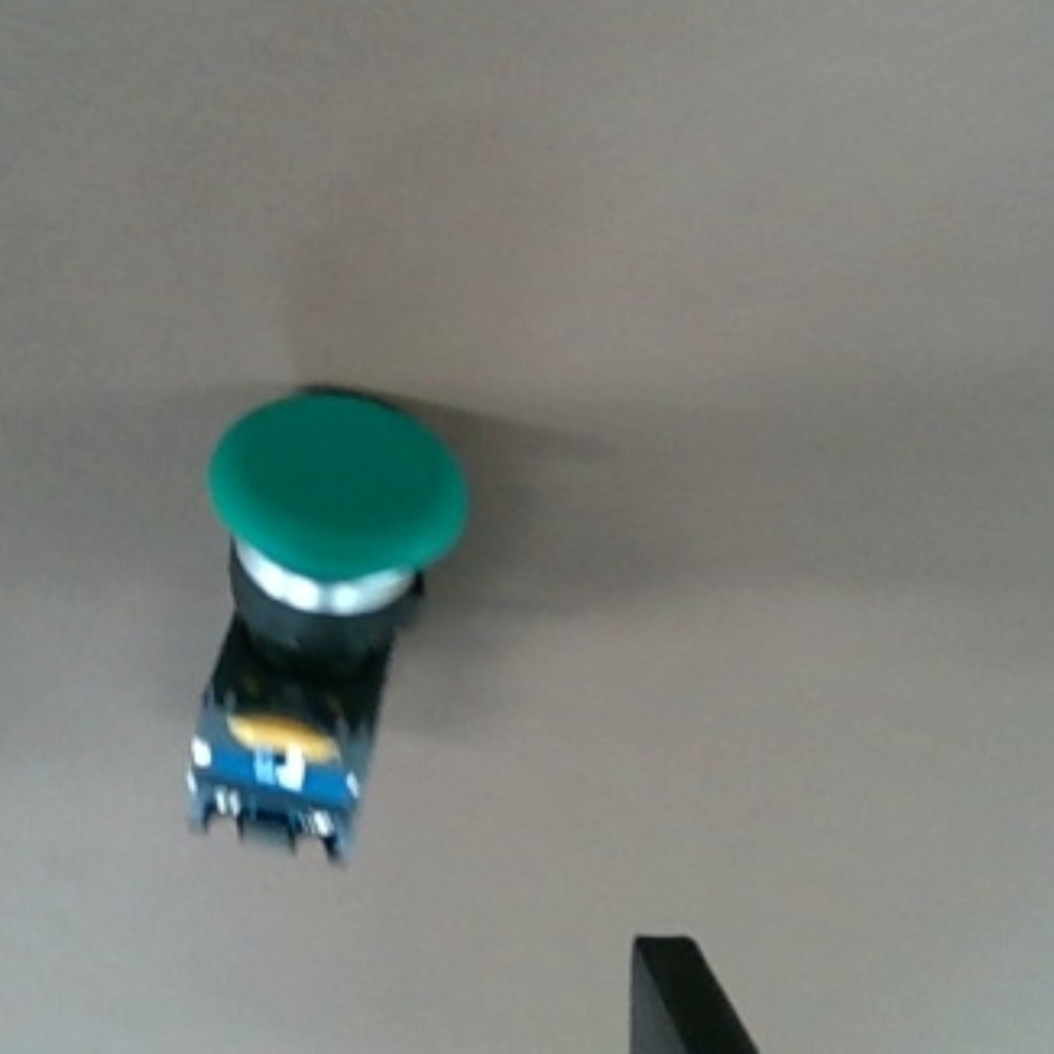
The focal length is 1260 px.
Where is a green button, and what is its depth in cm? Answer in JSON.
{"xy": [329, 481], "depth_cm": 18.9}
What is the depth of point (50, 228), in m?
0.191
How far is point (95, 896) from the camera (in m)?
0.298
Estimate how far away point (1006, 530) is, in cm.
19.8
